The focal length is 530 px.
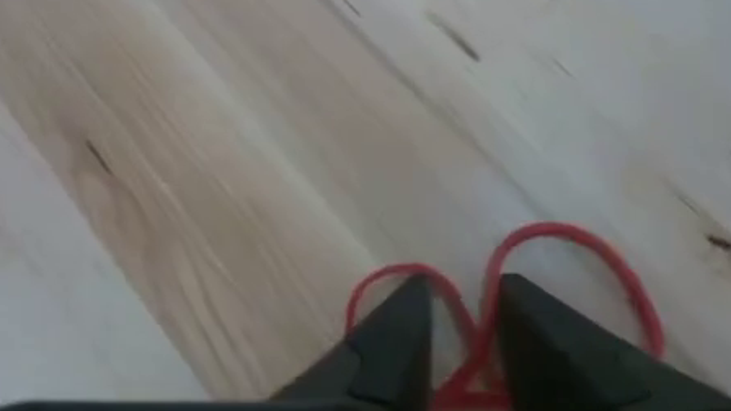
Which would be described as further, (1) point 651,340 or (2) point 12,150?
(2) point 12,150

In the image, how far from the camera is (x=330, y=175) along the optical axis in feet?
0.362

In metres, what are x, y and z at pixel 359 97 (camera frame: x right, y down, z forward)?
(-0.001, -0.023, 0.115)

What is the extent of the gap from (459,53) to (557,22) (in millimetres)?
24

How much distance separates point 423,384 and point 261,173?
0.055 metres

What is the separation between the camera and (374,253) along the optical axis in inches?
4.14

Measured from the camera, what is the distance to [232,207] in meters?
0.111

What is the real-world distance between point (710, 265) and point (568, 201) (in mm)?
30

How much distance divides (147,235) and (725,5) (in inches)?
5.33

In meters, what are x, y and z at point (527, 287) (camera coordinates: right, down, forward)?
(0.030, 0.015, 0.096)

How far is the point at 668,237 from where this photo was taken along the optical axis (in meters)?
0.100

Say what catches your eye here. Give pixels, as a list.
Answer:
- red figure-eight band (576, 256)

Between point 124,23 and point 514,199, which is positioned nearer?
point 514,199

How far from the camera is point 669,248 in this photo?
0.099m

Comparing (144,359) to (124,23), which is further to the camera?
(124,23)

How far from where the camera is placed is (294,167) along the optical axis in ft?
0.366

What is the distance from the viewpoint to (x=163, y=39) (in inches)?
4.84

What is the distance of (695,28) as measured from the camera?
11.1 cm
